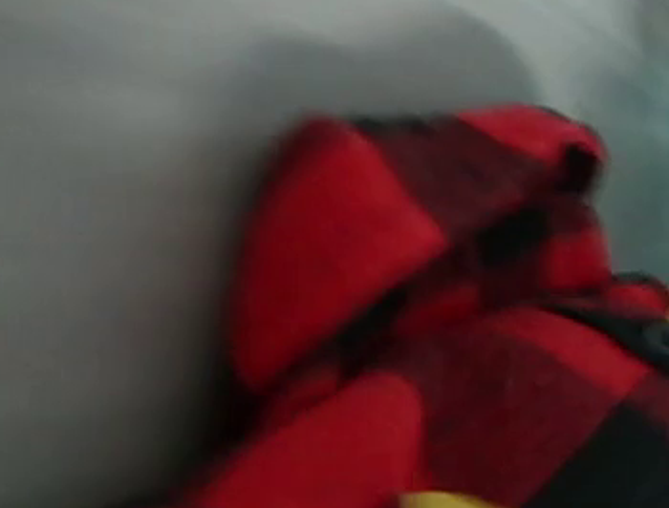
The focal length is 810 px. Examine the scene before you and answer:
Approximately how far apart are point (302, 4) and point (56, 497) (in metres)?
0.091

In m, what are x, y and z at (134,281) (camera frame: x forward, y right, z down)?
(0.107, -0.027, 0.004)

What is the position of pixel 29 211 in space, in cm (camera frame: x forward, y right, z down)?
(9.1, -3.6, -0.4)

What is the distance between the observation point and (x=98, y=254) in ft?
0.330

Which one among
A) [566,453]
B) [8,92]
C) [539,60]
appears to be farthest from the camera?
[539,60]

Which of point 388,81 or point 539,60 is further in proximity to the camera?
point 539,60

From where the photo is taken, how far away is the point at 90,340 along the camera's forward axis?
0.100 meters

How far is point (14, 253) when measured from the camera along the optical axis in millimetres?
89

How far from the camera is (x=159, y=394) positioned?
0.112 metres

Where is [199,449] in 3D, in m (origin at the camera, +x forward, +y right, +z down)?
(0.120, -0.020, 0.030)

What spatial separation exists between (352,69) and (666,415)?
0.086m

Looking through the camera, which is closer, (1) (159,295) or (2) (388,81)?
(1) (159,295)

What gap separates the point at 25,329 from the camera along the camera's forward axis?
91mm

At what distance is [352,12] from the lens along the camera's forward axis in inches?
5.92

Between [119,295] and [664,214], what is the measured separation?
1.344ft

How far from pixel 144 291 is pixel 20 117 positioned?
0.101 feet

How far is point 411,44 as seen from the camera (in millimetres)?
172

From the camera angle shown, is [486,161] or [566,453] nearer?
[566,453]

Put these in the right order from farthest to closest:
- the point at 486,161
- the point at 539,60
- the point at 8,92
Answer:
the point at 539,60
the point at 486,161
the point at 8,92

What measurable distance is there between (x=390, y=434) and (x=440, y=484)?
0.040 feet

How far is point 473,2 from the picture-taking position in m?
0.201

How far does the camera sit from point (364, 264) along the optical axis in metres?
0.117

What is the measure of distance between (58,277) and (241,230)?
3.7 cm
